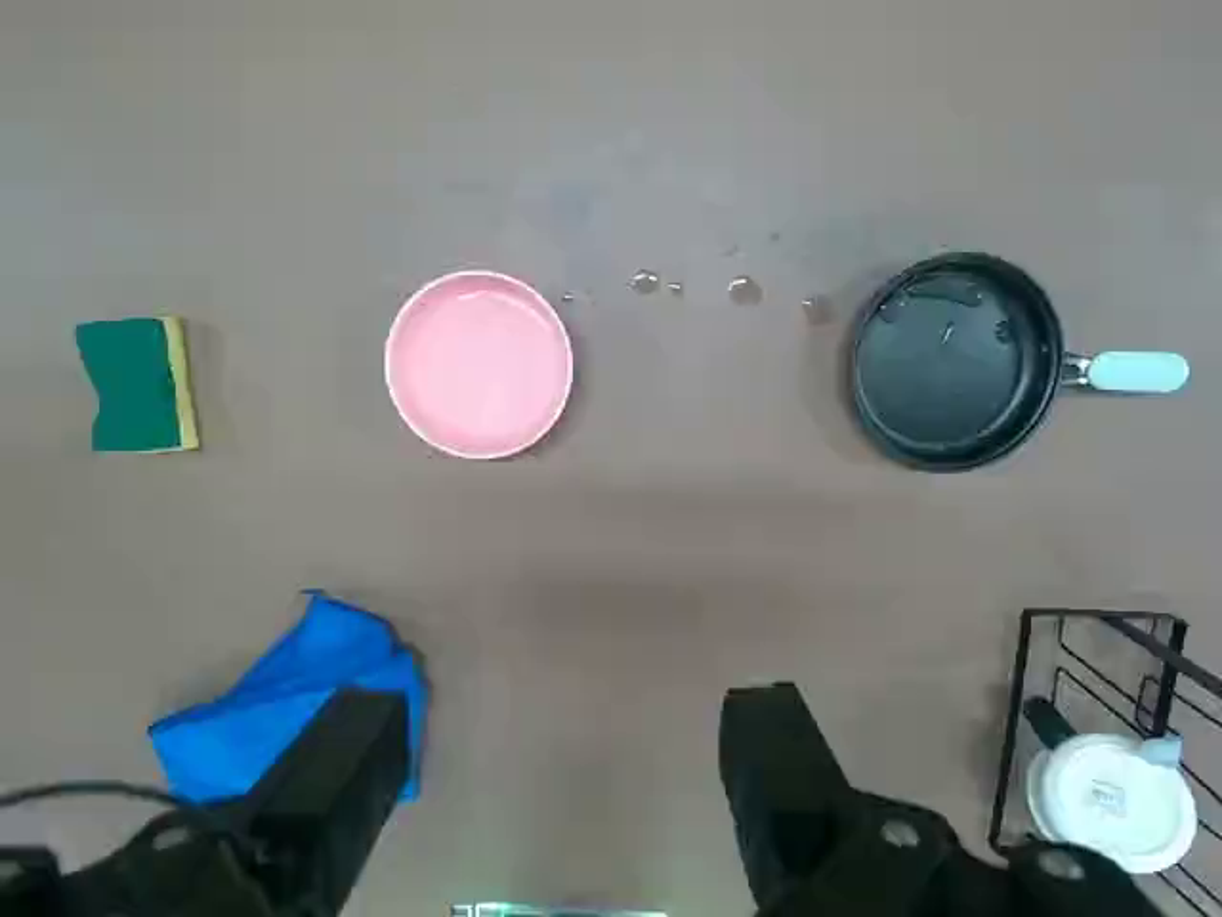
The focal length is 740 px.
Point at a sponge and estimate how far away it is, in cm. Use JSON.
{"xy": [134, 358], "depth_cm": 55.8}
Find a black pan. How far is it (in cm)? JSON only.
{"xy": [961, 362], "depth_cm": 57.8}
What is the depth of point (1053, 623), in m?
0.612
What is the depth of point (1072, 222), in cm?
56.0
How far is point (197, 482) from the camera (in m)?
0.600
